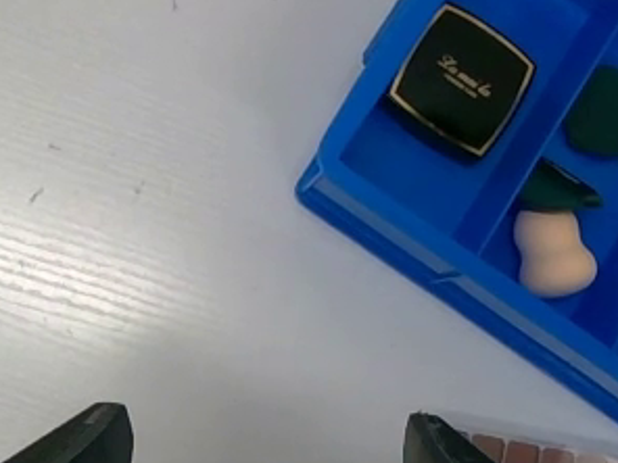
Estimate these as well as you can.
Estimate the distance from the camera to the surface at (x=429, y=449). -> 4.7 inches
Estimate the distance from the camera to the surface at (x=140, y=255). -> 16.4 inches
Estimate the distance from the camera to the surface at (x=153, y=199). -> 16.6 inches
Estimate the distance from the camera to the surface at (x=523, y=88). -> 17.4 inches
